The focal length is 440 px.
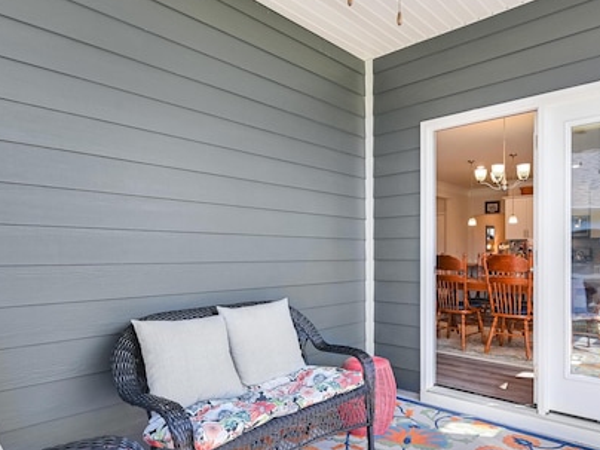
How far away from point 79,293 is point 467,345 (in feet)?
14.4

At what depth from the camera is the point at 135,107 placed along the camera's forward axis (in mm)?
2405

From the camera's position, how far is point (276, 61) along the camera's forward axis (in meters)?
3.10

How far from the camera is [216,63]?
108 inches

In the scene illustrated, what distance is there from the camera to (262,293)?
116 inches

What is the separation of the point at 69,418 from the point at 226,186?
4.74 ft

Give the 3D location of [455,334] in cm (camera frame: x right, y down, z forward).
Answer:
(215, 152, 590)

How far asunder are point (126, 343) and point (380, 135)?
8.24ft

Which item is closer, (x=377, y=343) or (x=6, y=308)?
(x=6, y=308)

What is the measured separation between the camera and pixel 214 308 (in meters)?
2.53

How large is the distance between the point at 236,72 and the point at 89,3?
0.86 metres

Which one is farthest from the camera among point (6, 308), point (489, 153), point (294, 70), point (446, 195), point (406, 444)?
point (446, 195)

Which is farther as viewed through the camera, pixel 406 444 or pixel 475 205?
pixel 475 205

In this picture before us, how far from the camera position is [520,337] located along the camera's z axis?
17.7ft

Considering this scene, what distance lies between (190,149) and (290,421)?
157 cm

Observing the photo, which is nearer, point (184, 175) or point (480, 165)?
point (184, 175)

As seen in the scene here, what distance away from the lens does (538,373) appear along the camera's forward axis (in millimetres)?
2761

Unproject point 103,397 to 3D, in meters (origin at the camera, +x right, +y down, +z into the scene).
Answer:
(-0.95, 0.84, 2.23)

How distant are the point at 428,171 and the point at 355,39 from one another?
1172 millimetres

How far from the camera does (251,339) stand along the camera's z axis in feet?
7.99

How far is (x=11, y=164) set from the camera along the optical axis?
6.59 ft

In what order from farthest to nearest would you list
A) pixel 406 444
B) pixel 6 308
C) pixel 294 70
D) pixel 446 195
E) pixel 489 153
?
pixel 446 195 > pixel 489 153 > pixel 294 70 > pixel 406 444 > pixel 6 308

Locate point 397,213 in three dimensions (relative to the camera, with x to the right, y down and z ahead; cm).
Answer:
(80, -9, 357)
